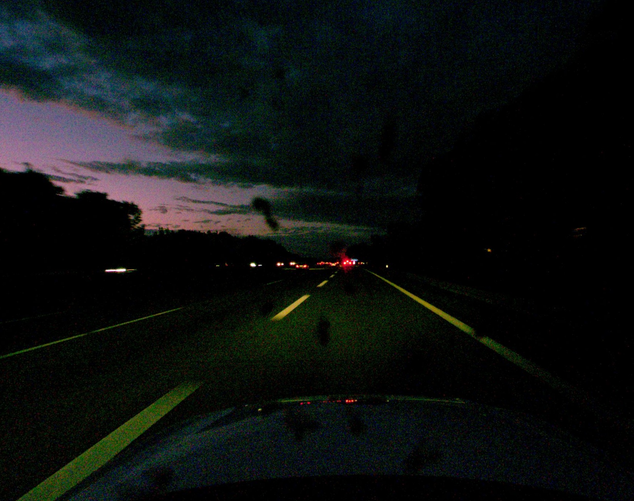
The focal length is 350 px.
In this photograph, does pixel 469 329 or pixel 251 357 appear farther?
pixel 469 329

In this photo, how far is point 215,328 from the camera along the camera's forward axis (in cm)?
843

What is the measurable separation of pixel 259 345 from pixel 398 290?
11.8 meters

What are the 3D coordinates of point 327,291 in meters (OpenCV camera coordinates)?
(0.55, 2.09, 17.95)

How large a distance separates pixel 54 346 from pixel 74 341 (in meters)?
0.36

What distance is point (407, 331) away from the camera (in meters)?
7.37

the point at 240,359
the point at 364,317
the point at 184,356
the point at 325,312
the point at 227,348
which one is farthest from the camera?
the point at 325,312

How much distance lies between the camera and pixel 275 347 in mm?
6438

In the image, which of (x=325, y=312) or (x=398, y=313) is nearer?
(x=398, y=313)

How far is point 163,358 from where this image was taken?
597cm

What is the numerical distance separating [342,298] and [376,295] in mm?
1930

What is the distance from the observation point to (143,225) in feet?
262

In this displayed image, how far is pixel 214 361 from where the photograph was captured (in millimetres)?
5623

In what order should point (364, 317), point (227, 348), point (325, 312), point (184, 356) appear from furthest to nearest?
1. point (325, 312)
2. point (364, 317)
3. point (227, 348)
4. point (184, 356)

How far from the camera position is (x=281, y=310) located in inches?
437

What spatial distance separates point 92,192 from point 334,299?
6739 cm

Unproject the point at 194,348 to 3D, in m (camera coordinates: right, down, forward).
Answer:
(-2.21, 1.77, 6.62)

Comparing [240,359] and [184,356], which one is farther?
[184,356]

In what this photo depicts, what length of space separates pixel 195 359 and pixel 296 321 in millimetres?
3605

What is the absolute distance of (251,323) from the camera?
29.7ft

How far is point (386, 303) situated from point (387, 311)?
202cm

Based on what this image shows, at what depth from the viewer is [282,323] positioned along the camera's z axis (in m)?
8.72

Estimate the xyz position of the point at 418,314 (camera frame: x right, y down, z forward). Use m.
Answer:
(2.84, 1.78, 9.56)
